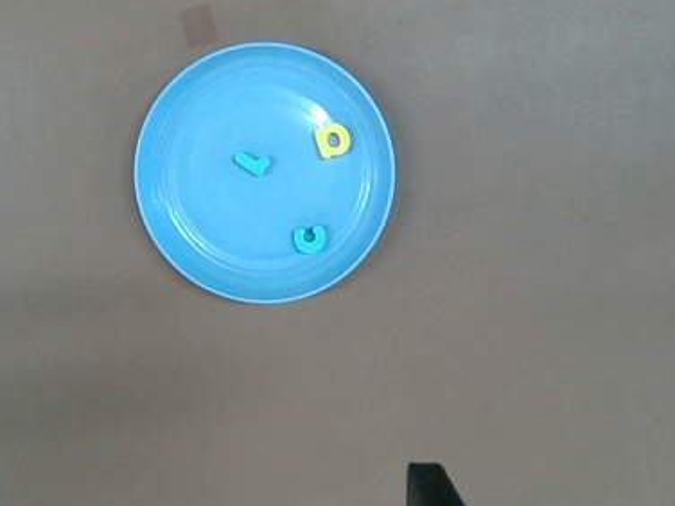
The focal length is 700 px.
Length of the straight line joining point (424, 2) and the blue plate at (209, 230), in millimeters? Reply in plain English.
The vector from point (424, 2) to the blue plate at (209, 230) has a length of 242 mm.
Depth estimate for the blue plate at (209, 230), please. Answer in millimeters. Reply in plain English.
The range from the camera to the blue plate at (209, 230) is 541 mm.
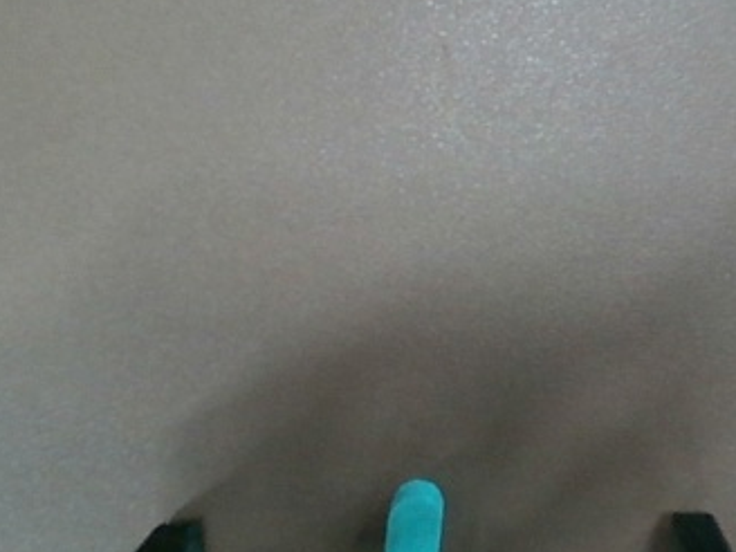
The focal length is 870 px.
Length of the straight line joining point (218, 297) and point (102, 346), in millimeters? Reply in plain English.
The vector from point (218, 297) to point (102, 346) has a length of 21 mm.
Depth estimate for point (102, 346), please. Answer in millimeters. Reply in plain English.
The range from the camera to point (102, 346) is 156 mm.
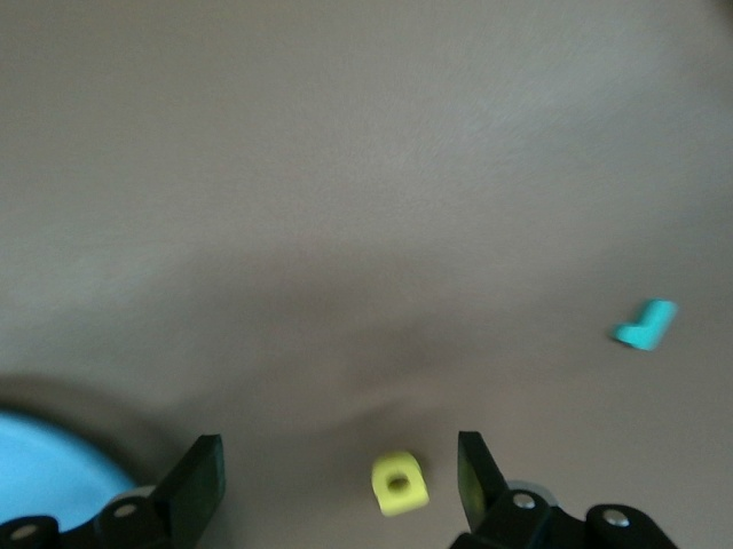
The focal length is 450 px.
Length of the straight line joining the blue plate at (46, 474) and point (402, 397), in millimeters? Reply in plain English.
The vector from the blue plate at (46, 474) to point (402, 397) has a length of 171 mm.
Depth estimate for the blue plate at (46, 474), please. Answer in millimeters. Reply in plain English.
The range from the camera to the blue plate at (46, 474) is 206 mm.
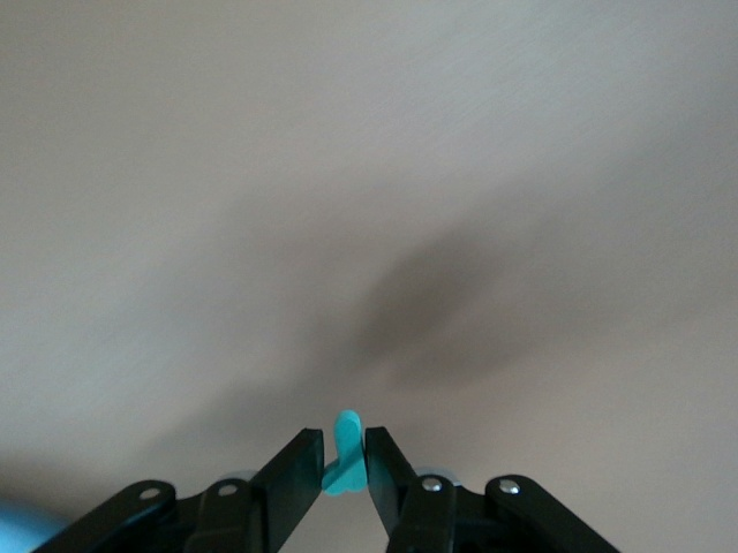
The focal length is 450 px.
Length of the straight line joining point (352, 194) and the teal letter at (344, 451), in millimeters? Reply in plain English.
The vector from point (352, 194) to the teal letter at (344, 451) has a length of 94 mm.
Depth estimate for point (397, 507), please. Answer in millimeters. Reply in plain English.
The range from the camera to point (397, 507) is 108 mm.
